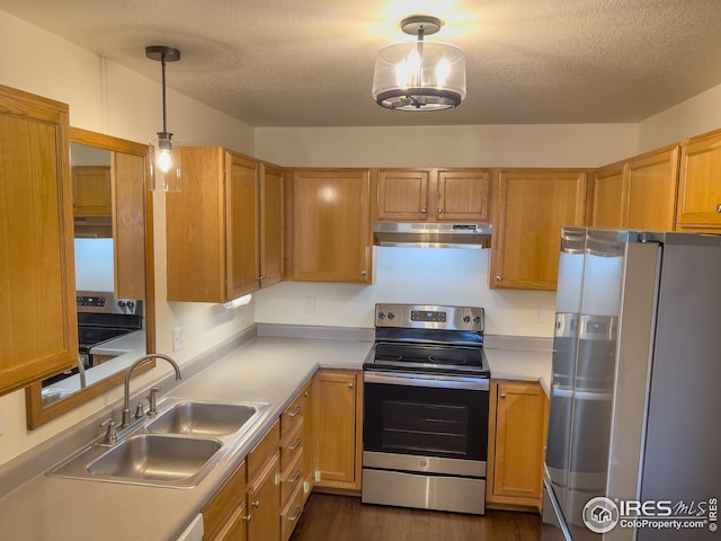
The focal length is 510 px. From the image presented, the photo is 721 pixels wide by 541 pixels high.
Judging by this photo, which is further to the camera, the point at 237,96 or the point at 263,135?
the point at 263,135

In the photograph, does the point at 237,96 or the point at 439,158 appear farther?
the point at 439,158

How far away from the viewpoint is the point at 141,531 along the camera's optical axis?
141 cm

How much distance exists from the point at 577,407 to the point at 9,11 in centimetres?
219

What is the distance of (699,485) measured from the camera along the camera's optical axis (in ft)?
4.24

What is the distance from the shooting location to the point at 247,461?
6.60 ft

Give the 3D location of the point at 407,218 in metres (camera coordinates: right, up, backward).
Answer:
(0.30, 0.33, -3.22)

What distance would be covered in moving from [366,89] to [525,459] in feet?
7.37

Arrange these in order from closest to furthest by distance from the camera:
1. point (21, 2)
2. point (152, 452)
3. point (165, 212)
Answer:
point (21, 2), point (152, 452), point (165, 212)

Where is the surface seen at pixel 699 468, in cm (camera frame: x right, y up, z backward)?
(86, -50, -128)

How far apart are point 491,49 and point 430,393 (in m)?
1.91

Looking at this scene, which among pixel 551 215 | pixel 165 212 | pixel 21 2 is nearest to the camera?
pixel 21 2

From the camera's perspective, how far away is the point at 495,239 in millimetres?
3158

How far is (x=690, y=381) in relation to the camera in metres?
1.26

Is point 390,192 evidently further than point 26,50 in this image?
Yes

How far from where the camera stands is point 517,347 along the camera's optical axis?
3.47m

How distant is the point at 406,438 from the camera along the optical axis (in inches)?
119

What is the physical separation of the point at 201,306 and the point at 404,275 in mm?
1425

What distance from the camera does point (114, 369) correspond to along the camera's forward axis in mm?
2113

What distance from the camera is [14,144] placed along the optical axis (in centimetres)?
113

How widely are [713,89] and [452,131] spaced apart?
4.89 ft

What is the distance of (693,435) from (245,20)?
68.3 inches

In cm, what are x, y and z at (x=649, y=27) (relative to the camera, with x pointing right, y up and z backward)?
(91, 77, -160)
